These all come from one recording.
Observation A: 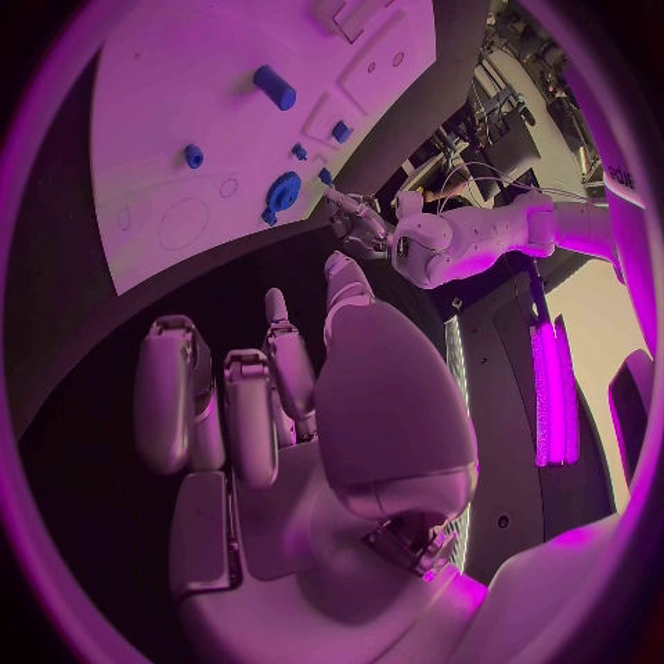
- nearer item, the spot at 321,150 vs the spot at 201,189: the spot at 201,189
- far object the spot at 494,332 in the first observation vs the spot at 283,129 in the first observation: the spot at 494,332 in the first observation
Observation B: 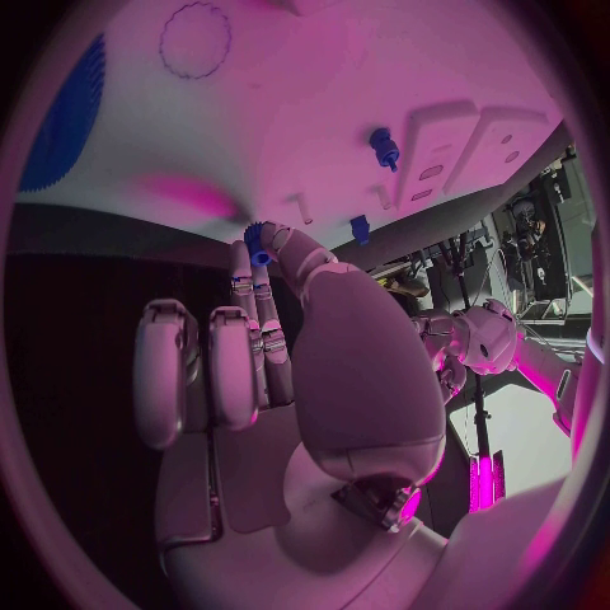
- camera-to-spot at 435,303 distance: 1085 mm
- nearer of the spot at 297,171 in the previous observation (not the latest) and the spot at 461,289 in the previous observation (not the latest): the spot at 297,171 in the previous observation (not the latest)
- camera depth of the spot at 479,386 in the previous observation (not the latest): 1279 mm
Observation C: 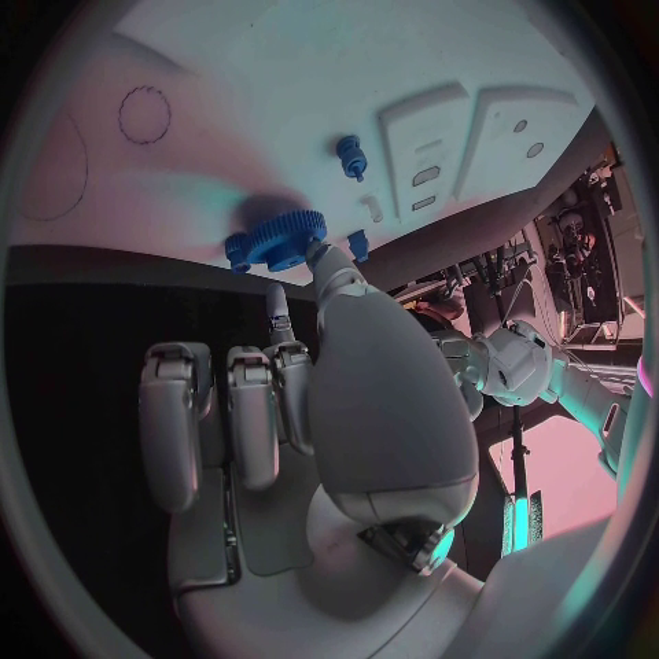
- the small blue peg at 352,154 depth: 82 mm
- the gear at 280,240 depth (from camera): 116 mm
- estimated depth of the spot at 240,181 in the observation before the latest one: 88 mm
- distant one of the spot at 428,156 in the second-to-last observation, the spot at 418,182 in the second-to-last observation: the spot at 418,182 in the second-to-last observation
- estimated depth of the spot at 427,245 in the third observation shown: 284 mm
